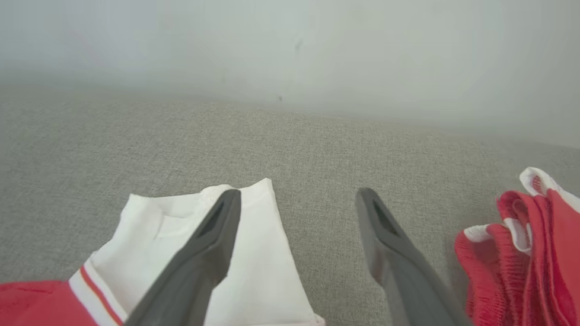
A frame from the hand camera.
the surface at (303, 98) ↔ the surface at (233, 140) distance - 20cm
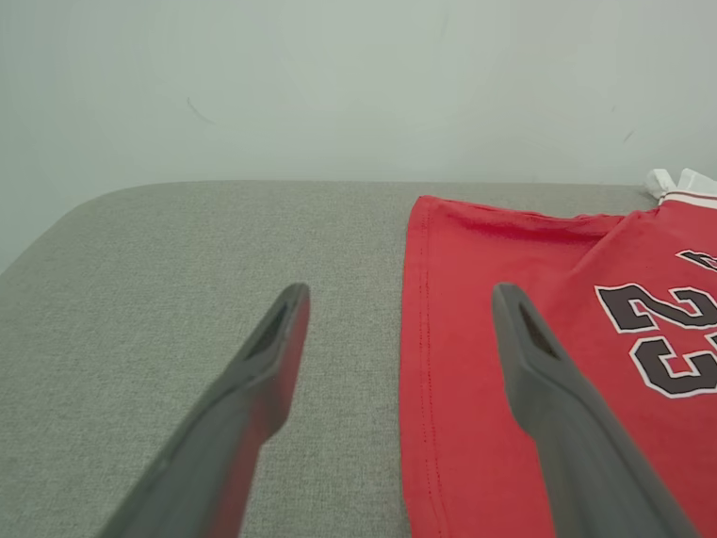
the surface at (460, 535) ↔ the surface at (317, 139) distance - 50cm
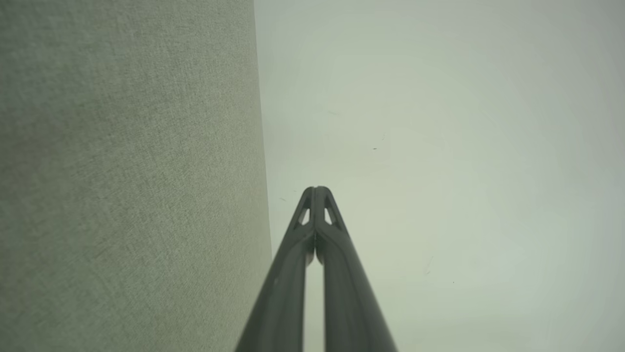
the surface at (441, 19) ↔ the surface at (532, 120) distance - 28cm
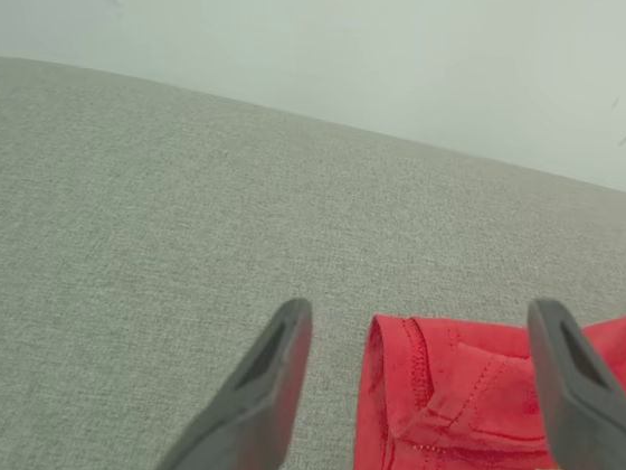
the surface at (136, 33) ↔ the surface at (58, 181) distance - 33cm
